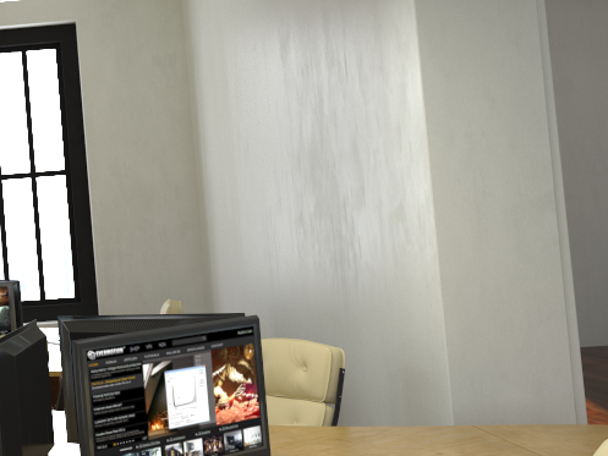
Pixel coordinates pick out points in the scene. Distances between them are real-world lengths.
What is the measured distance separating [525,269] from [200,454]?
2270 mm

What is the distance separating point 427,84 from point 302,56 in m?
2.08

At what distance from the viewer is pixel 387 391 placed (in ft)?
20.5

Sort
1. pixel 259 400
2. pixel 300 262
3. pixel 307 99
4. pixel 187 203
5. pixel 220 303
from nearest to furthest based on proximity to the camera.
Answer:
pixel 259 400 < pixel 307 99 < pixel 300 262 < pixel 220 303 < pixel 187 203

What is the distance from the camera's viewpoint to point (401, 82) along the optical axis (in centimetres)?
558

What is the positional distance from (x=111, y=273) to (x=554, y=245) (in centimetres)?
708

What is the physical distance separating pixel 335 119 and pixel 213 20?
3.90 metres

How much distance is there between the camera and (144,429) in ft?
11.4

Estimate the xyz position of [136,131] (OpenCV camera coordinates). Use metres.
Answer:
(-1.76, -1.05, 11.91)

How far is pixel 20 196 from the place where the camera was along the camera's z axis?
1907 cm

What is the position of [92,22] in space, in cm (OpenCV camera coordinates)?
(-223, -226, 1180)

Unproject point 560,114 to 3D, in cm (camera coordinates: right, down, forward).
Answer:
(261, -123, 1298)

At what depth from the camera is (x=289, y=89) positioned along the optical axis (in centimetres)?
772

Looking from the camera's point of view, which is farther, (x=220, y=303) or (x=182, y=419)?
(x=220, y=303)

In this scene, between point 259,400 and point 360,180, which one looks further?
point 360,180

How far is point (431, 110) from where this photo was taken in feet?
17.6

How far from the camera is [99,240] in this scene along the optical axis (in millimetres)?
11805

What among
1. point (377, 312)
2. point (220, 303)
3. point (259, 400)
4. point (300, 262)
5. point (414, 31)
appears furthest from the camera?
point (220, 303)

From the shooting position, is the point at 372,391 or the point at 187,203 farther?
the point at 187,203

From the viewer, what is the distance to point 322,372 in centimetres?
537

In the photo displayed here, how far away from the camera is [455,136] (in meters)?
5.38

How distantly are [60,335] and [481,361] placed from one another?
6.64 feet

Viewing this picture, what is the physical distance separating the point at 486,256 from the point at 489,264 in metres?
0.04
